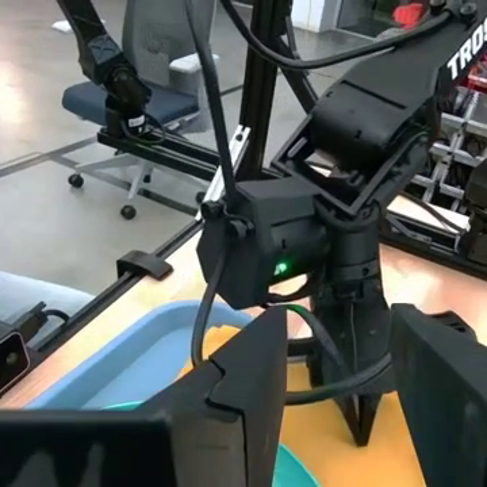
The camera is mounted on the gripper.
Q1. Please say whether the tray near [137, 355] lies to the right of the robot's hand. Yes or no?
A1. No.

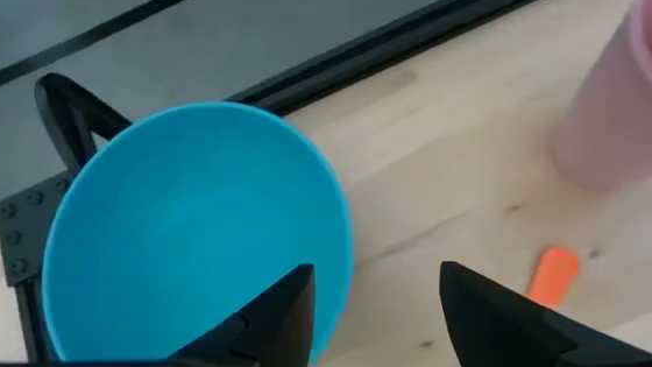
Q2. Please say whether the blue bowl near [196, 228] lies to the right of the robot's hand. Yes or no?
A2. No.

